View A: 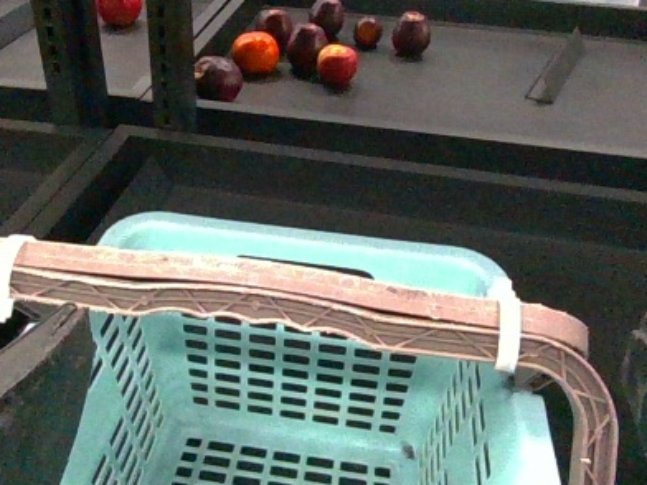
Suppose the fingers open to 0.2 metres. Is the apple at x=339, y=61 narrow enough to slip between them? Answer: Yes.
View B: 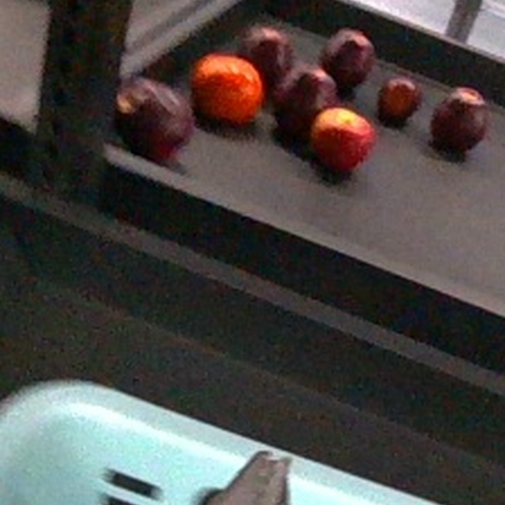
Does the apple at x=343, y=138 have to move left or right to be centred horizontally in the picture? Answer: Left.
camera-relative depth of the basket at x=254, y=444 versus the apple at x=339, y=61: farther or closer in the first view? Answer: Closer.
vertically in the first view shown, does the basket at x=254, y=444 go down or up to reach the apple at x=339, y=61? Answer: Up.
